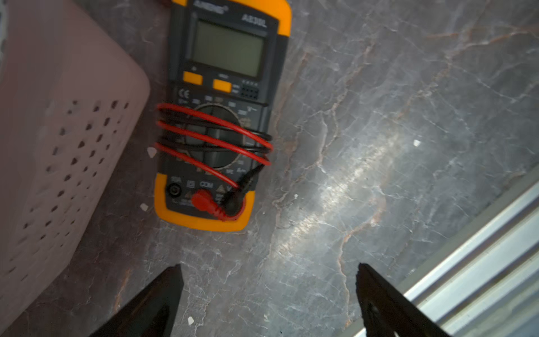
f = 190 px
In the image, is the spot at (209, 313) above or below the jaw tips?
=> Below.
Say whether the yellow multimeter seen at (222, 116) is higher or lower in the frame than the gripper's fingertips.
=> Higher.
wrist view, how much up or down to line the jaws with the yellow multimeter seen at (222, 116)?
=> Up: 6.2 cm.
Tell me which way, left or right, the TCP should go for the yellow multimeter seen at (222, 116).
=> Left.
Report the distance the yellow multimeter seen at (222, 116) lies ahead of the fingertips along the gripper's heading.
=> 5.2 cm.
